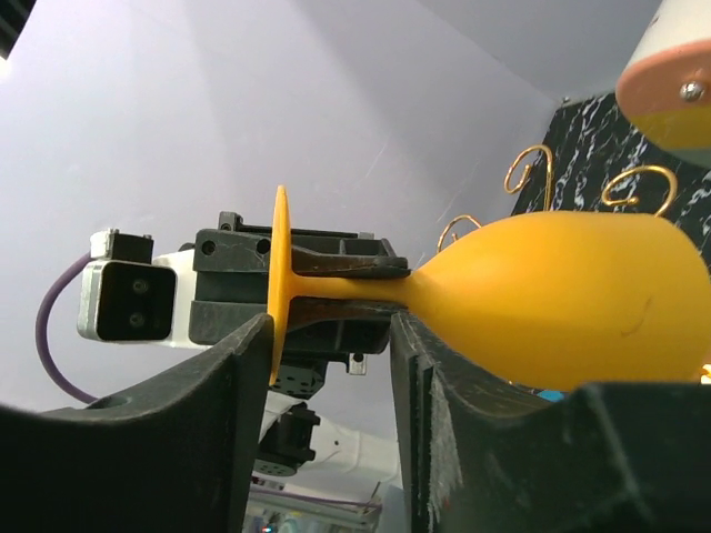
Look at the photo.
The camera is separated from pixel (16, 142) by 69.3 centimetres.
The distance from the camera to pixel (27, 270) is 72.1 centimetres.
Pixel (303, 142) lies at roughly 83.5 centimetres from the camera.
